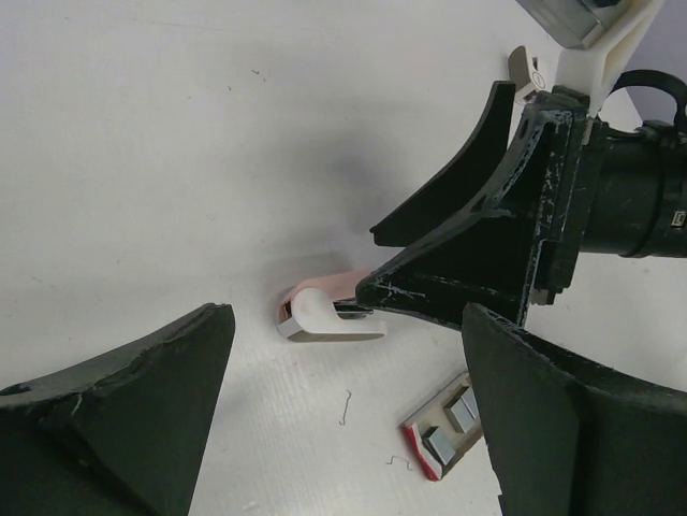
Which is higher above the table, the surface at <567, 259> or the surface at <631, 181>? The surface at <631, 181>.
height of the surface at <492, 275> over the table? 11.0 cm.
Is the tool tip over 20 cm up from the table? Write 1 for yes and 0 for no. 0.
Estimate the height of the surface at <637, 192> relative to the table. 15.5 cm.
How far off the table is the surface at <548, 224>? 14.3 cm.
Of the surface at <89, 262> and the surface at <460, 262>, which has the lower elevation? The surface at <89, 262>.
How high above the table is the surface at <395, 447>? 0.0 cm.
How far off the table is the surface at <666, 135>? 16.7 cm.
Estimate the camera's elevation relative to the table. 23.3 cm.
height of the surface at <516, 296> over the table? 11.5 cm.
